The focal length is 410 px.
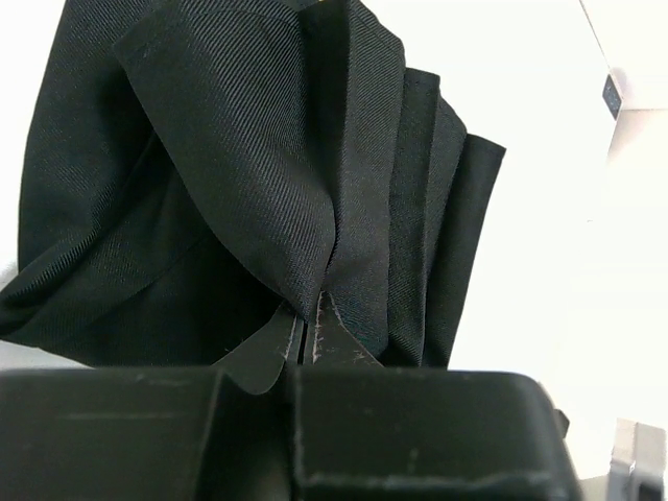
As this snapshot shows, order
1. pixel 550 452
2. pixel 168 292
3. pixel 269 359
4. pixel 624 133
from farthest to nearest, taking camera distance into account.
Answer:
1. pixel 624 133
2. pixel 168 292
3. pixel 269 359
4. pixel 550 452

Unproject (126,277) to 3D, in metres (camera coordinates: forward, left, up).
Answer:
(0.176, 0.086, -0.010)

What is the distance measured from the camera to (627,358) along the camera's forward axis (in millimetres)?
626

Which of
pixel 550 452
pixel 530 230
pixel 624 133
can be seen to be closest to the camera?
pixel 550 452

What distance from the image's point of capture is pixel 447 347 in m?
0.29

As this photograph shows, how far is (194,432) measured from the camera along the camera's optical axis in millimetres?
34

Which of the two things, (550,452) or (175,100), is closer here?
(550,452)

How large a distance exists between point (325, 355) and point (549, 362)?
0.74m

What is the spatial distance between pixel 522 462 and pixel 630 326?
0.76 meters

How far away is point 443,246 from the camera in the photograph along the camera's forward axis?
290 millimetres

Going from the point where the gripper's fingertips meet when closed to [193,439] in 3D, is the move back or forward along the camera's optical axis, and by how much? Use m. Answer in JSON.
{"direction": "back", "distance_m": 0.115}

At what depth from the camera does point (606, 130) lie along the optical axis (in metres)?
0.61

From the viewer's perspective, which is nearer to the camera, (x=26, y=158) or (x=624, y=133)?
(x=26, y=158)

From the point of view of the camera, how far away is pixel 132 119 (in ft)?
0.55

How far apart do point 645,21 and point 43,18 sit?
0.61m

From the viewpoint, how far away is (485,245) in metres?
0.42

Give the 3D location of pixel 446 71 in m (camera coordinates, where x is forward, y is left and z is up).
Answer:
(0.306, -0.090, 0.137)

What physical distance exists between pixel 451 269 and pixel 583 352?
527 millimetres

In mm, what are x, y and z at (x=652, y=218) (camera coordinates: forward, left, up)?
(615, -496, 54)

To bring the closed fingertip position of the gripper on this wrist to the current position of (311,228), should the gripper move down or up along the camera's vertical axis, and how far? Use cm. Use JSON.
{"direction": "up", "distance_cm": 2.5}

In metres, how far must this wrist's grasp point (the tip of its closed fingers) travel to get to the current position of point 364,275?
0.04

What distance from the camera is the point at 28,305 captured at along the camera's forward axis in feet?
0.52

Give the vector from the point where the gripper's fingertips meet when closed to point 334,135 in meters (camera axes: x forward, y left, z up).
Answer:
(0.010, -0.009, 0.063)

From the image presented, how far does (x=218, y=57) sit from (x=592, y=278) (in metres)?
0.72

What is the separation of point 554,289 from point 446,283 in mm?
422

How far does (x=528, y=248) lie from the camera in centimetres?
50.5
